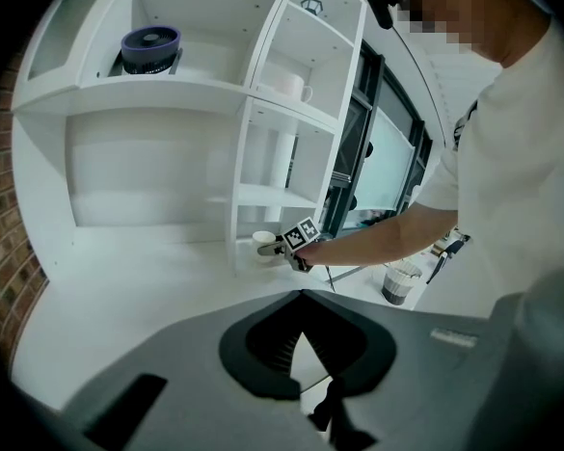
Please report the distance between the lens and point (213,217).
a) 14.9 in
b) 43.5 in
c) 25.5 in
c
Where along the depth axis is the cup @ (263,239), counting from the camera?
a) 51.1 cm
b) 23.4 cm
a
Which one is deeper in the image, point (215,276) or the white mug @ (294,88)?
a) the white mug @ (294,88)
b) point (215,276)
b
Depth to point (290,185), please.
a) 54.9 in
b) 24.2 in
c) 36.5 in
b
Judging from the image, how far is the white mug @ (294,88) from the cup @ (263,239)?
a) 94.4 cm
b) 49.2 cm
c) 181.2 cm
b
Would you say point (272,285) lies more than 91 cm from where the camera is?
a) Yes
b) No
b
